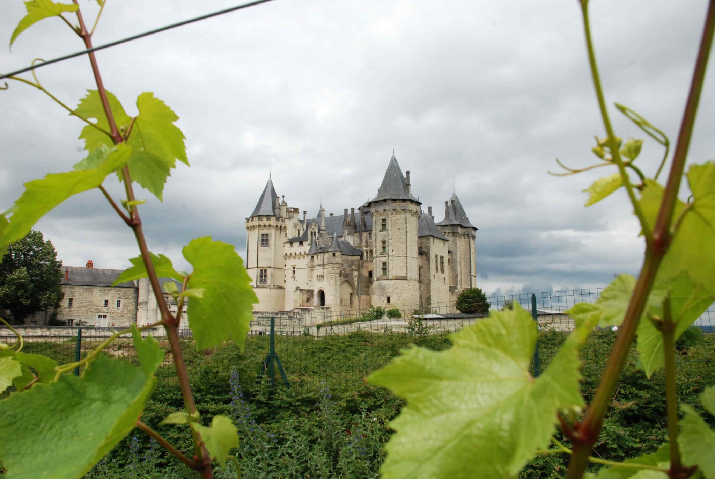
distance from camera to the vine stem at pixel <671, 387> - 0.414 metres
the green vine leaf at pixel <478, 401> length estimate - 0.142 metres
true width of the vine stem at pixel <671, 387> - 0.005 metres
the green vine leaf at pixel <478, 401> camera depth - 0.410 metres
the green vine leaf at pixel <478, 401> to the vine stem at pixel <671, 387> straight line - 0.116 metres
